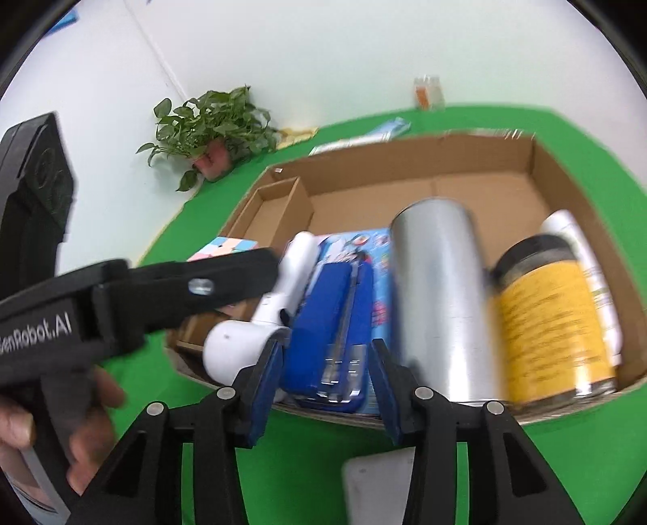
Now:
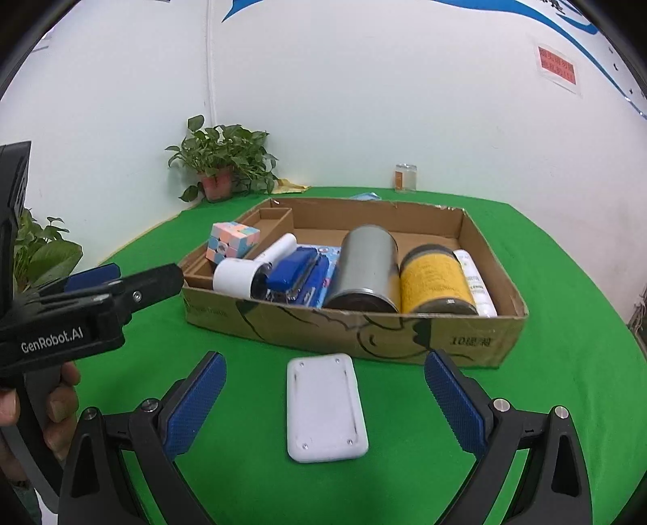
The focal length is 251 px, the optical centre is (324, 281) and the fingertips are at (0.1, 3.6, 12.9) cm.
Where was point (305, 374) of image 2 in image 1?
[370, 485]
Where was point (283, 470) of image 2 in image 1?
out of view
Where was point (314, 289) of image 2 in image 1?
[363, 349]
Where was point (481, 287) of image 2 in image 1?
[603, 291]
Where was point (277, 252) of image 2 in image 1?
[291, 283]
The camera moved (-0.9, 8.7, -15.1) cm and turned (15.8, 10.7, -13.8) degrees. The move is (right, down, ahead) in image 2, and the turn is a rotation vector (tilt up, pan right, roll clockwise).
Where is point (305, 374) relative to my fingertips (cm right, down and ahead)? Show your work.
Match in image 1: (370, 485)
Lens distortion: too large to triangulate
Estimated depth ≈ 24.0 cm
Right of the camera ≈ -1.9 cm
Down from the camera ≈ 9.4 cm
Offset = (right, down, depth) - fingertips = (-1.9, 9.4, 24.0) - (0.1, 3.6, 12.9) = (-2.0, 5.8, 11.1) cm
Would the fingertips close on that exact spot? no
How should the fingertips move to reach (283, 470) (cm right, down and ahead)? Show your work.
Match in image 1: out of view, so can't triangulate
Estimated depth ≈ 17.5 cm
Right of the camera ≈ -3.7 cm
Down from the camera ≈ 17.0 cm
Offset = (right, down, depth) - fingertips = (-3.7, 17.0, 17.5) - (0.1, 3.6, 12.9) = (-3.8, 13.4, 4.6) cm
Would the fingertips close on that exact spot? no
